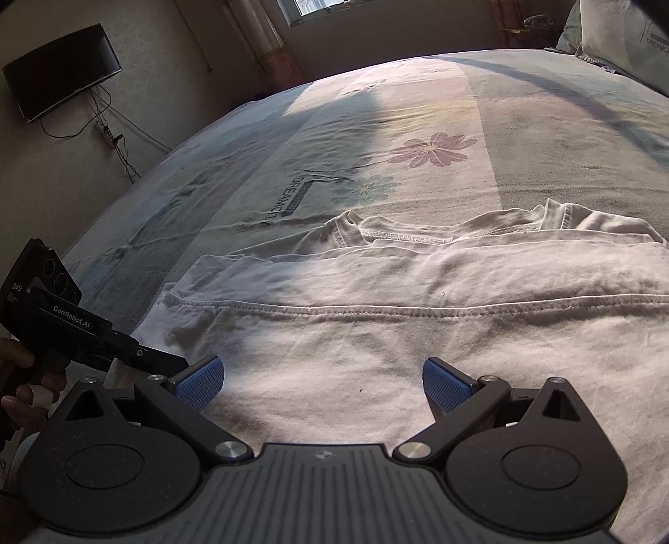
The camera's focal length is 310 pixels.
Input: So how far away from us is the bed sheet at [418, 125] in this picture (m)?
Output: 0.373
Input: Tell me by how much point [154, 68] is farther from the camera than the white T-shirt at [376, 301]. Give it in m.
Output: 1.368
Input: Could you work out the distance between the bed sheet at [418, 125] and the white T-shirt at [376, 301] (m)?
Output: 0.310
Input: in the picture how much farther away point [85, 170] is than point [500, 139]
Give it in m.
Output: 0.995
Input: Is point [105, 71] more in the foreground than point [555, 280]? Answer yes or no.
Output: no
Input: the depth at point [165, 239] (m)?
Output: 0.394
